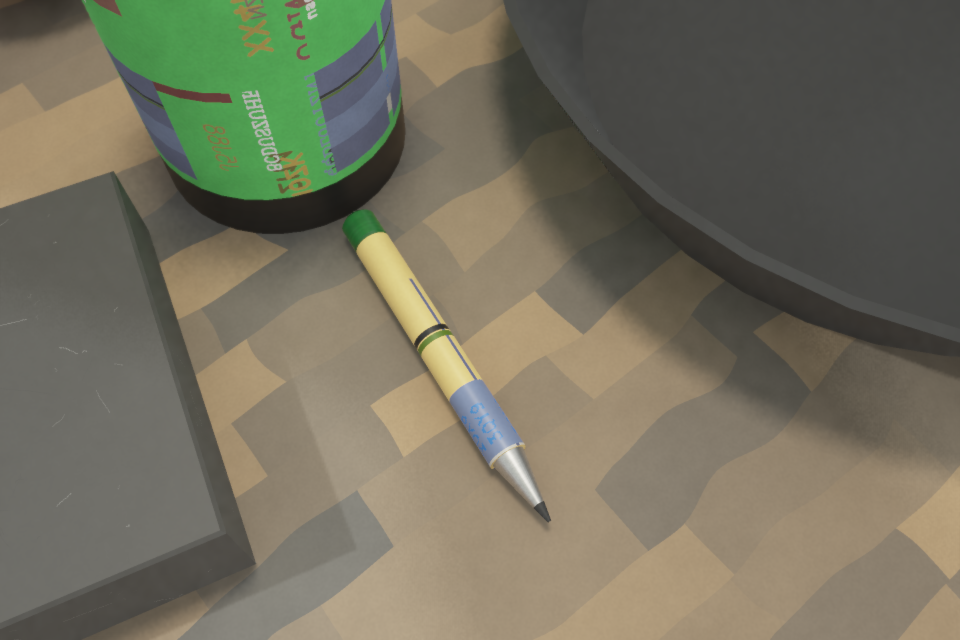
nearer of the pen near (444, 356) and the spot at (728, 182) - the pen near (444, 356)
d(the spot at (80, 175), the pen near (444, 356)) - 117 millimeters
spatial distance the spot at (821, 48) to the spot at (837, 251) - 71 millimeters
